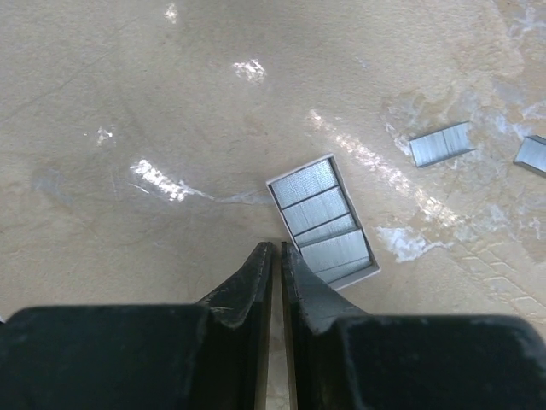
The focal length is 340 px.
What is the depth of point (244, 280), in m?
0.098
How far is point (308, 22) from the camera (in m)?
0.140
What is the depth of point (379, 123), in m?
0.145
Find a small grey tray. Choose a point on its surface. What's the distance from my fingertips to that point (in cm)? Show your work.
Where the fingertips would meet: at (276, 250), depth ≈ 14.9 cm
Small grey tray: at (311, 198), depth ≈ 14.8 cm
Forward = object depth - fingertip depth = 14.8 - 14.9 = -0.1 cm
Right of the fingertips ≈ 1.5 cm
Down from the fingertips ≈ -2.3 cm
Distance = √(forward² + right² + down²) = √((-0.1)² + 1.5² + (-2.3)²) = 2.7 cm
